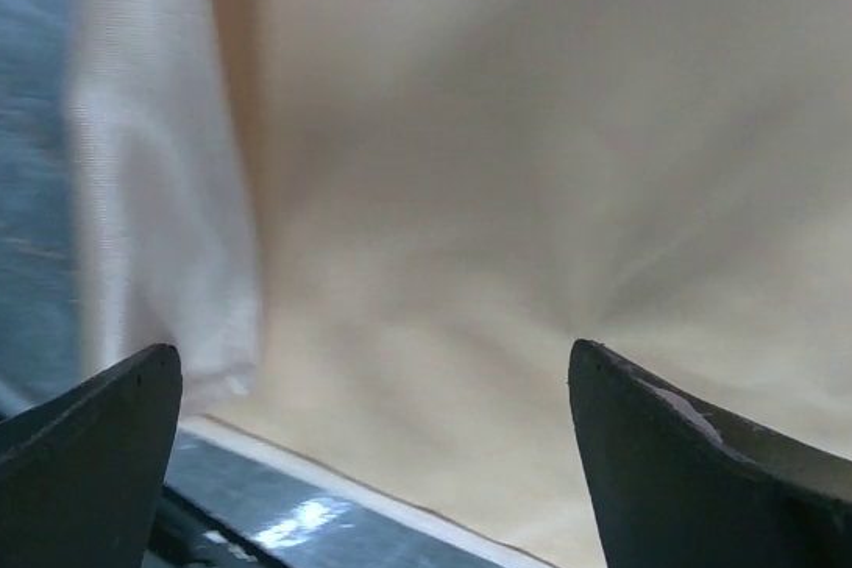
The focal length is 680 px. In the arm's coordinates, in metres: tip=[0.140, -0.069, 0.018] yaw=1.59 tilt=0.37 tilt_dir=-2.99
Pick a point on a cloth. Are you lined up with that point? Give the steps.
Cloth: pixel (642, 122)
Where the gripper would land: (373, 326)
Offset right in the picture ≈ 0.054 m
Offset up in the picture ≈ 0.051 m
Picture right, in the arm's axes = (cos(yaw), sin(yaw)) = (cos(1.59), sin(1.59)) = (-0.019, 1.000)
Picture up, in the arm's axes = (-sin(yaw), cos(yaw)) = (-1.000, -0.019)
Move = offset right · picture right + offset up · picture up = 0.054 · (-0.019, 1.000) + 0.051 · (-1.000, -0.019) = (-0.052, 0.053) m
Goal = tip + move = (0.140, -0.069) + (-0.052, 0.053) = (0.088, -0.016) m
Length of the move = √((-0.052)² + 0.053²) = 0.074 m
Lined up (within 0.02 m)? 0.074 ≥ 0.02, so no
